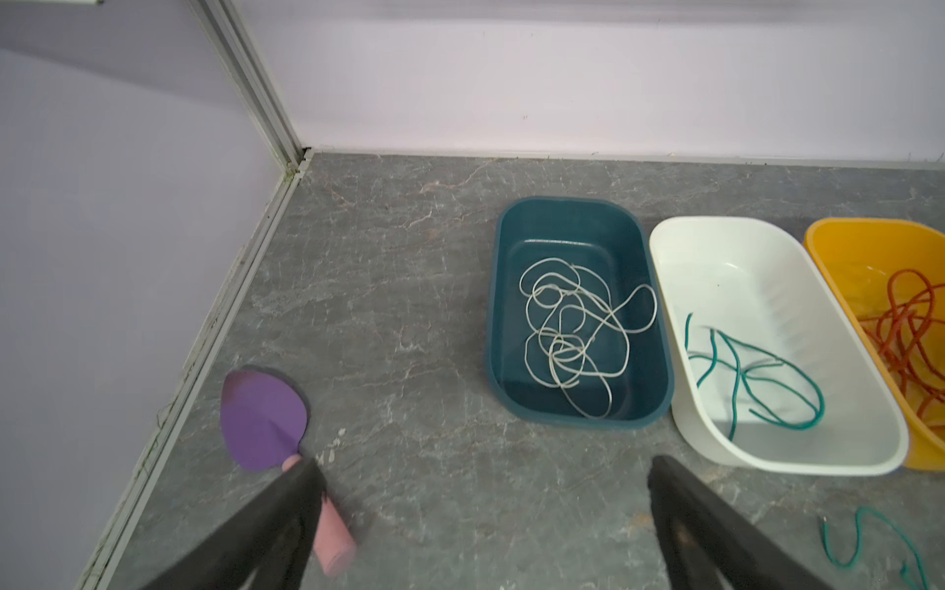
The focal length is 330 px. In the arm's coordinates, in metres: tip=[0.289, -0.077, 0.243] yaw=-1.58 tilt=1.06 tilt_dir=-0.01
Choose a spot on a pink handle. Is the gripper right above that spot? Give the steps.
Pink handle: at (336, 547)
Going straight down, the gripper lands at: (474, 516)
Offset right in the image: about -0.105 m
Offset up in the image: about -0.019 m
Image right, in the arm's axes = (cos(yaw), sin(yaw)) = (cos(-1.58), sin(-1.58)) = (-0.009, -1.000)
Image up, in the arm's axes = (-sin(yaw), cos(yaw)) = (1.000, -0.009)
Move = offset right * image right + offset up * image up = -0.105 * (-0.009, -1.000) + (-0.019) * (1.000, -0.009) = (-0.018, 0.105) m
Target = tip + move = (0.289, -0.077) + (-0.018, 0.105) = (0.271, 0.028) m
Distance to move = sqrt((-0.018)^2 + 0.105^2) = 0.107 m
Lined up (within 0.02 m)? 0.107 >= 0.02, so no
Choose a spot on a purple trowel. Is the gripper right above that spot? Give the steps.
Purple trowel: at (264, 419)
Going straight down, the gripper lands at: (474, 516)
Offset right in the image: about -0.208 m
Offset up in the image: about 0.078 m
Image right, in the arm's axes = (cos(yaw), sin(yaw)) = (cos(-1.58), sin(-1.58)) = (-0.009, -1.000)
Image up, in the arm's axes = (-sin(yaw), cos(yaw)) = (1.000, -0.009)
Move = offset right * image right + offset up * image up = -0.208 * (-0.009, -1.000) + 0.078 * (1.000, -0.009) = (0.080, 0.207) m
Target = tip + move = (0.289, -0.077) + (0.080, 0.207) = (0.369, 0.130) m
Distance to move = sqrt(0.080^2 + 0.207^2) = 0.222 m
Lined up (within 0.02 m)? 0.222 >= 0.02, so no
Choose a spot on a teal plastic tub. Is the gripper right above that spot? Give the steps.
Teal plastic tub: at (588, 232)
Going straight down, the gripper lands at: (474, 516)
Offset right in the image: about 0.146 m
Offset up in the image: about 0.281 m
Image right, in the arm's axes = (cos(yaw), sin(yaw)) = (cos(-1.58), sin(-1.58)) = (-0.009, -1.000)
Image up, in the arm's axes = (-sin(yaw), cos(yaw)) = (1.000, -0.009)
Move = offset right * image right + offset up * image up = 0.146 * (-0.009, -1.000) + 0.281 * (1.000, -0.009) = (0.280, -0.149) m
Target = tip + move = (0.289, -0.077) + (0.280, -0.149) = (0.569, -0.226) m
Distance to move = sqrt(0.280^2 + (-0.149)^2) = 0.317 m
Lined up (within 0.02 m)? 0.317 >= 0.02, so no
